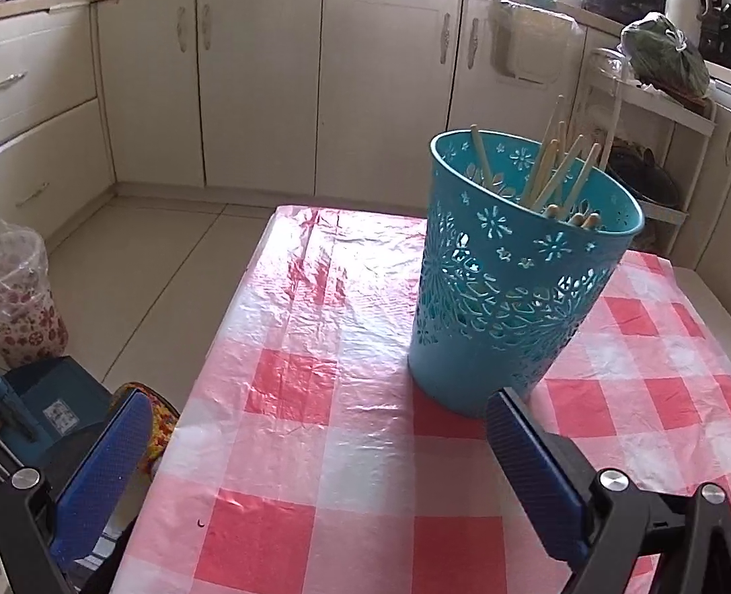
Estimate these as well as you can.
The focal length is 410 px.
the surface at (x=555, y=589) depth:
0.175 metres
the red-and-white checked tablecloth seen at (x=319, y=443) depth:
0.244 metres
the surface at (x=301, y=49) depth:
0.983 metres
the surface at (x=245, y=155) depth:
1.198 metres
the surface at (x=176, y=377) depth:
0.785 metres
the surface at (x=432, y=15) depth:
0.903 metres
